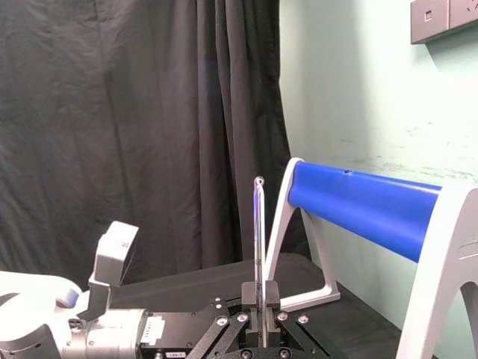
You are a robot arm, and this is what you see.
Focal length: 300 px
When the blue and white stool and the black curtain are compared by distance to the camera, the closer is the blue and white stool.
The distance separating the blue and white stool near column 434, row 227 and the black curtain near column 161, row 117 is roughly 104.0 cm.
